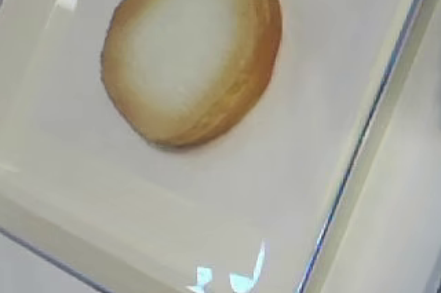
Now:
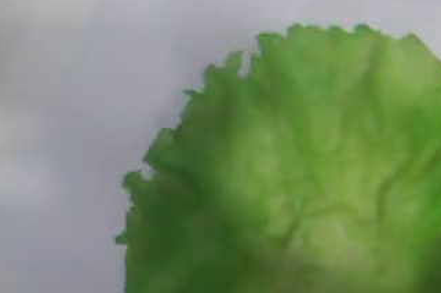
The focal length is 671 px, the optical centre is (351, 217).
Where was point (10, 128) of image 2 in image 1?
[45, 63]
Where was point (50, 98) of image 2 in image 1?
[64, 39]
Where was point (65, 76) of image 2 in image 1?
[71, 25]
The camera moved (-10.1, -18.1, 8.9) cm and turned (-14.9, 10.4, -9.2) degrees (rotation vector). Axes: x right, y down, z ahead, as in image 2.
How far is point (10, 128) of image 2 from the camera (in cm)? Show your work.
Match in image 1: (45, 63)
Lens distortion: small
Without the rotation = (45, 63) rotated by (14.9, -10.4, 9.2) degrees = (-115, -241)
Shift in y = -241 - 128 = -369 px
Pixels from centre = -241 - 217 = -458 px
Depth = (focal length * move down - pixels from centre * move ahead) / shift = (671 * (-18.1) - (-458) * 8.9) / (-369) = (-12145.1 - (-4076.2)) / (-369) = -8068.9 / (-369) = 21.9 cm
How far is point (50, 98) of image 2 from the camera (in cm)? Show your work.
Match in image 1: (64, 39)
Lens distortion: small
Without the rotation = (64, 39) rotated by (14.9, -10.4, 9.2) degrees = (-88, -268)
Shift in y = -268 - 98 = -366 px
Pixels from centre = -268 - 217 = -485 px
Depth = (focal length * move down - pixels from centre * move ahead) / shift = (671 * (-18.1) - (-485) * 8.9) / (-366) = (-12145.1 - (-4316.5)) / (-366) = -7828.6 / (-366) = 21.4 cm
